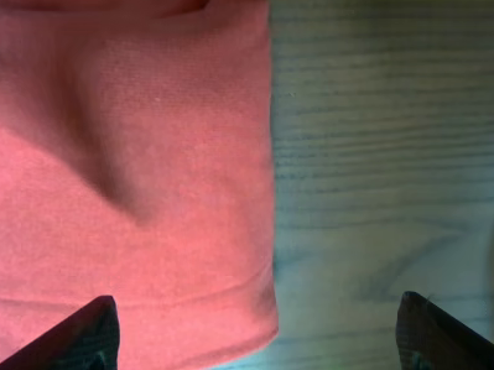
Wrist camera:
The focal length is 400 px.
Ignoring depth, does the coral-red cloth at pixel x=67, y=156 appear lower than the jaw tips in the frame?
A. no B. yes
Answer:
A. no
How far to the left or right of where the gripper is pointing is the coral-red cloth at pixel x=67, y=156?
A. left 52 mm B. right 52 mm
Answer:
A. left 52 mm
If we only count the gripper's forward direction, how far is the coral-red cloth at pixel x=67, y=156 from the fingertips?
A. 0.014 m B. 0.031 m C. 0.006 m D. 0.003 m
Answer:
B. 0.031 m
